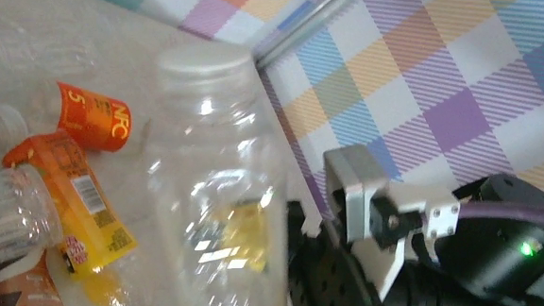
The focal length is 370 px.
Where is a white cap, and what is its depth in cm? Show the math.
Position in the image: (16, 127)
Endpoints: (0, 104), (18, 143)
Size in pixels = √((18 - 0)² + (143 - 104)²) = 43 px
Real size ≈ 3.7 cm
Distance = focal length · real size / size in pixels = 370 · 3.7 / 43 = 31.8 cm
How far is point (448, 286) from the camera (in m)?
0.243
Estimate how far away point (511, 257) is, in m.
0.204
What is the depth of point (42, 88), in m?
0.340
